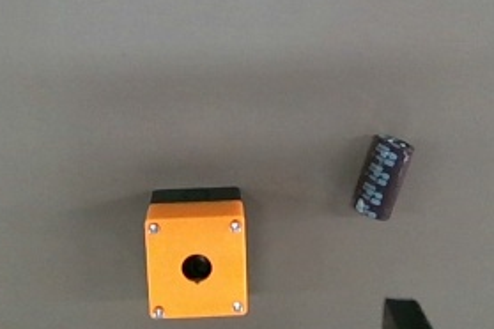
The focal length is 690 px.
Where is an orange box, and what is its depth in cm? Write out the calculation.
Position in the image: (195, 227)
Opposite edges: (193, 189), (198, 316)
Span in pixels = sqrt((198 - 193)**2 + (316 - 189)**2) = 127 px
Real span ~ 9.3 cm
Distance from the camera = focal length * real span / span in pixels = 690 * 9.3 / 127 = 50.5 cm
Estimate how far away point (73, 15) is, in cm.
52.0
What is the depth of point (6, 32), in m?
0.52
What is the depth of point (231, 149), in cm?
54.1
